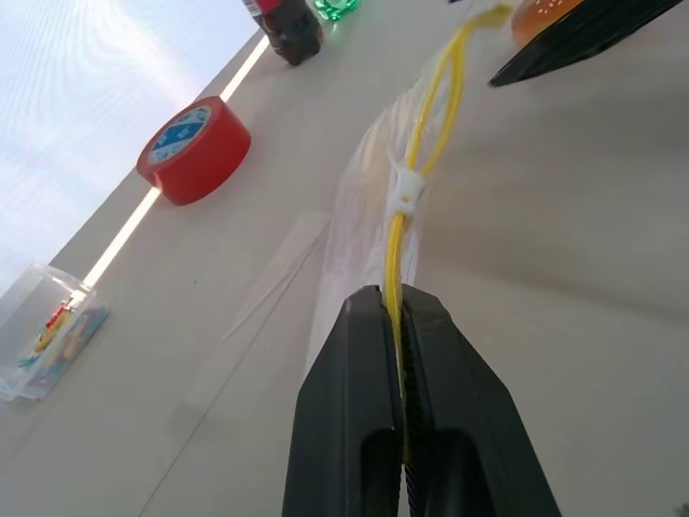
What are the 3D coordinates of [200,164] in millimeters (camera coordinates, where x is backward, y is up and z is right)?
(-386, 88, -130)

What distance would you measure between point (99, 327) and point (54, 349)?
3.5cm

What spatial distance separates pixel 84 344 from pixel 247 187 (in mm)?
188

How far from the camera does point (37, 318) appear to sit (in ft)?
1.295

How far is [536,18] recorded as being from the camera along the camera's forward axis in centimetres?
24.8

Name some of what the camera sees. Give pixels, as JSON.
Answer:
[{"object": "orange snack", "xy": [544, 14]}, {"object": "clear plastic bag", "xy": [366, 183]}]

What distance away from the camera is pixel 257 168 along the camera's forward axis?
1.257ft

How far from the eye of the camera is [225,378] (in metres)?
0.245

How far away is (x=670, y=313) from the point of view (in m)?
0.152

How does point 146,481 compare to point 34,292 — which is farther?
point 34,292

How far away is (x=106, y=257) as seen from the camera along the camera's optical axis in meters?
0.435

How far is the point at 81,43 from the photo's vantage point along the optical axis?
646mm

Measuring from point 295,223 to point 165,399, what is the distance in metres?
0.141

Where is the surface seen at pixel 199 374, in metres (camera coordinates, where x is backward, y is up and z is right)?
(-0.258, -0.069, -0.088)

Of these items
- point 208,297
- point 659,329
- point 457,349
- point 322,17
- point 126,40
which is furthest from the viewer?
point 126,40

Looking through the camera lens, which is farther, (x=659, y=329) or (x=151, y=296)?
(x=151, y=296)

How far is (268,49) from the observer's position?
0.563 m

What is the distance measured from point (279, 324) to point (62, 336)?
0.699 feet
